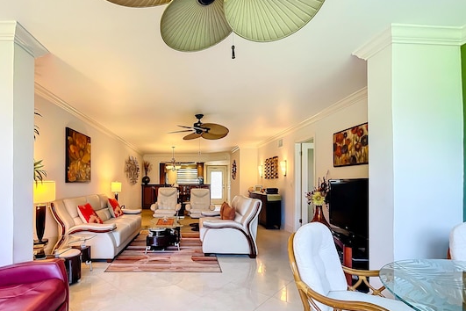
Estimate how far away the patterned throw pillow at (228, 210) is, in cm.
453.9
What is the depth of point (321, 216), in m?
3.52
